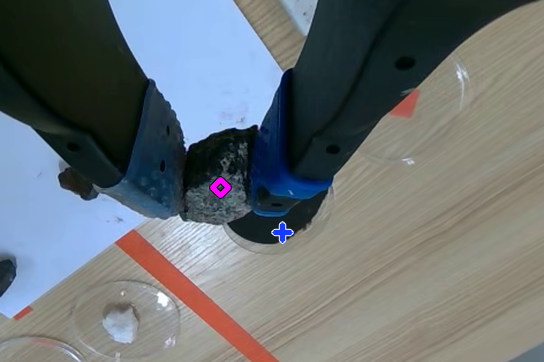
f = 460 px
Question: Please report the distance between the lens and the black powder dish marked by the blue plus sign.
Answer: 35.7 centimeters

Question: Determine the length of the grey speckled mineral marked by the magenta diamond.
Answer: 2.9 centimeters

